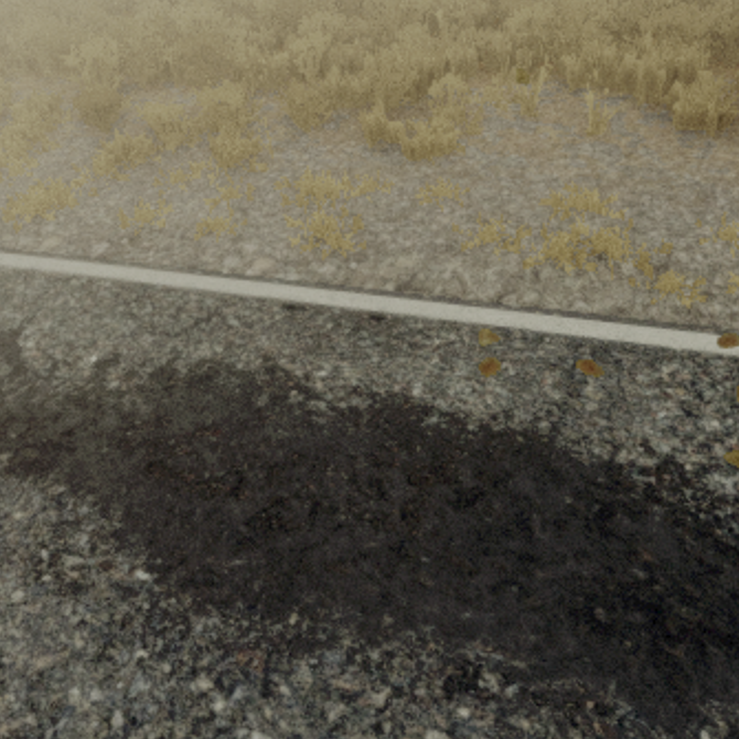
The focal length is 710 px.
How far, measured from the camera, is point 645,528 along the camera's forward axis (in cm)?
344

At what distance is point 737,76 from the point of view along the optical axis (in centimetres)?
638

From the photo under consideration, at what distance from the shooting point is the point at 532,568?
333 cm

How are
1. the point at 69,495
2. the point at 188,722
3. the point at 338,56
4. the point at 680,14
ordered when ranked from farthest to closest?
the point at 338,56
the point at 680,14
the point at 69,495
the point at 188,722

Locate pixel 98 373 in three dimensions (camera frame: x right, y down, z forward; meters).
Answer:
(-1.74, 0.02, 4.35)

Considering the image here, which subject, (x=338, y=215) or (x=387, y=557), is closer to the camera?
(x=387, y=557)

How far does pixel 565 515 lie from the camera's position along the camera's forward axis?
11.5 feet

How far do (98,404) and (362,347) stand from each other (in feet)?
5.43

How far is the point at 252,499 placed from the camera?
364 cm

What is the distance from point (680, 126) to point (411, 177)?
7.32 feet

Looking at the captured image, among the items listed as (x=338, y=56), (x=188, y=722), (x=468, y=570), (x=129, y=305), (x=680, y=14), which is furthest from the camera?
(x=338, y=56)

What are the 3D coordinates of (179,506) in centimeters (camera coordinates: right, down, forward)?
(-99, 69, 363)

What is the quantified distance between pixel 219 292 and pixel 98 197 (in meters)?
2.23

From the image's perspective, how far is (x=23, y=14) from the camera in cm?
897

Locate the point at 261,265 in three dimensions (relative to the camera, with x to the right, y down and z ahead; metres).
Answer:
(-0.83, -0.80, 5.26)

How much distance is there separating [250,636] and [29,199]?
463 cm

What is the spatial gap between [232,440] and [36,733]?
5.28 feet

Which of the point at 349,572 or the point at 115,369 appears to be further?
the point at 115,369

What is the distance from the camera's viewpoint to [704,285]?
15.7ft

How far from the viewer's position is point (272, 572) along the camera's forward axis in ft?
11.0

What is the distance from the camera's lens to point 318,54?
729 centimetres

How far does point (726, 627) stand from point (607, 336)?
171 centimetres
